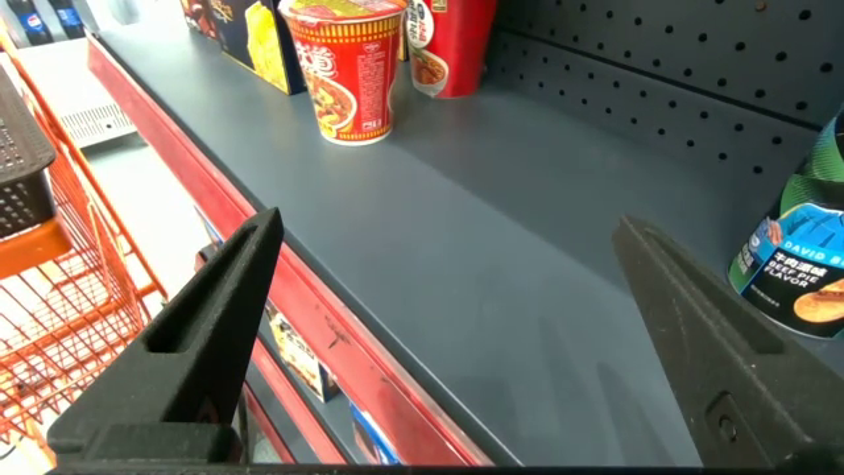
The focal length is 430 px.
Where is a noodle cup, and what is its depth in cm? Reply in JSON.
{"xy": [347, 31], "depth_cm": 33.7}
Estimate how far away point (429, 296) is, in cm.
27.1
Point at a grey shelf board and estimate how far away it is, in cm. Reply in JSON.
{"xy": [452, 219], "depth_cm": 32.4}
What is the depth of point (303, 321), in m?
0.31
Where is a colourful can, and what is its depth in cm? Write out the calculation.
Pixel: (450, 25)
Edges: (409, 48), (484, 48)
Span in pixels = 484 - 409 = 75 px
Real span: about 8.0 cm
Depth = focal length * real span / span in pixels = 430 * 8.0 / 75 = 45.9 cm
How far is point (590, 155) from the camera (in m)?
0.39
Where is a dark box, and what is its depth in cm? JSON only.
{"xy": [253, 34], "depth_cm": 46.1}
